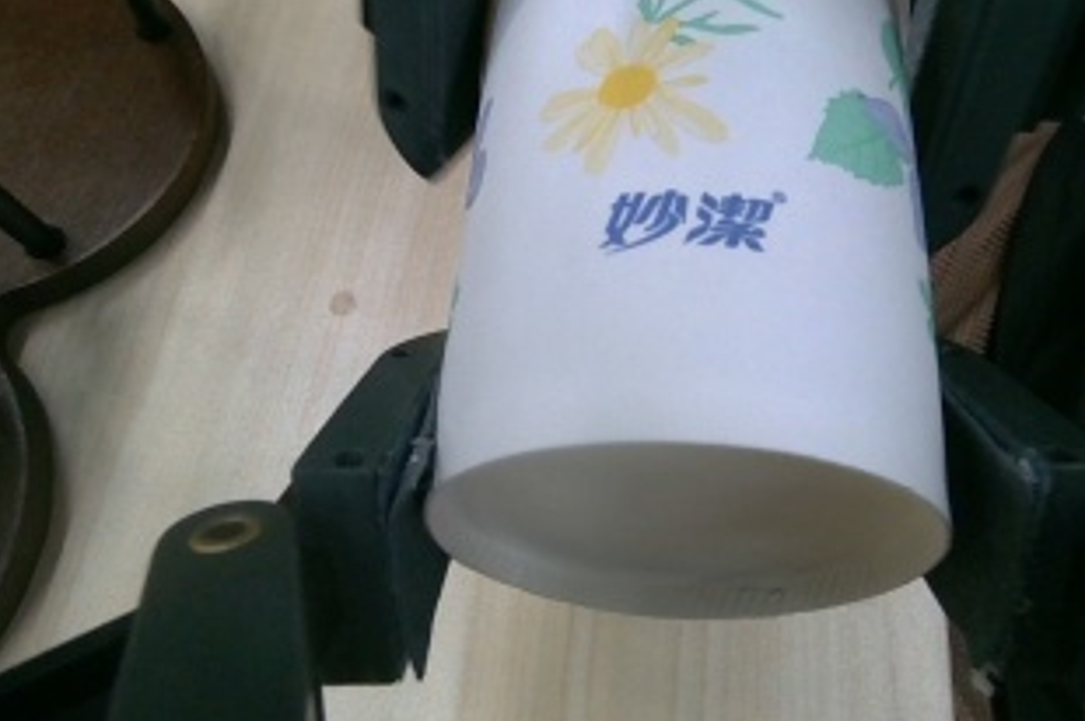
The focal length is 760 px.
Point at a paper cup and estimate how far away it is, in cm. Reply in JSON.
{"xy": [687, 470], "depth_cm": 5.7}
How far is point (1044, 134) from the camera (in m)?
0.313
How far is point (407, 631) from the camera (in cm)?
7.0
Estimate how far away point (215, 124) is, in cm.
19.1
